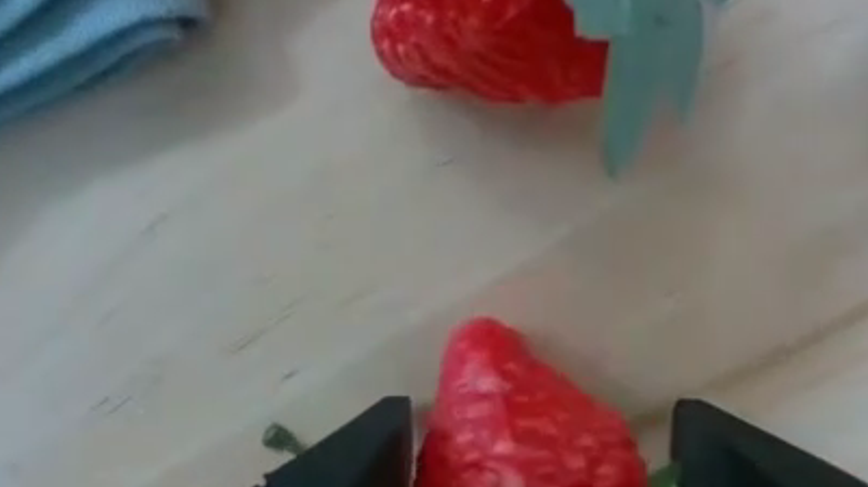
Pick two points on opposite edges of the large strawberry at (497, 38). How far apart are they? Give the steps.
Physical span ≈ 3.7 cm
Endpoints: (373, 38), (702, 38)
Apparent span = 702 − 373 = 329 px
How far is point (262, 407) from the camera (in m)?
0.11
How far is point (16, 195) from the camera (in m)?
0.10
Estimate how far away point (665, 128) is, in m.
0.09
